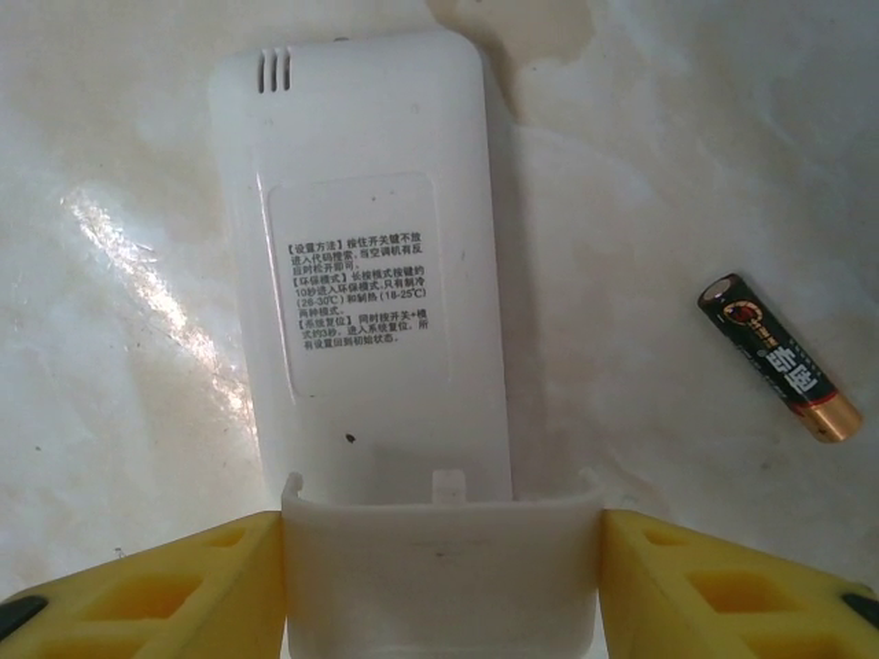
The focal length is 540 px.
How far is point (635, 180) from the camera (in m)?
0.116
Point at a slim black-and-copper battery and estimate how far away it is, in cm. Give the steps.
Position in the image: (734, 308)
Edges: (713, 284), (847, 437)
Size in pixels = sqrt((847 - 713)**2 + (437 - 284)**2) = 203 px
Real size ~ 4.4 cm
Depth = focal length * real size / size in pixels = 540 * 4.4 / 203 = 11.7 cm
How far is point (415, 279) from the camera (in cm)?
10.3
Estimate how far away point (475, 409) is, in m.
0.108
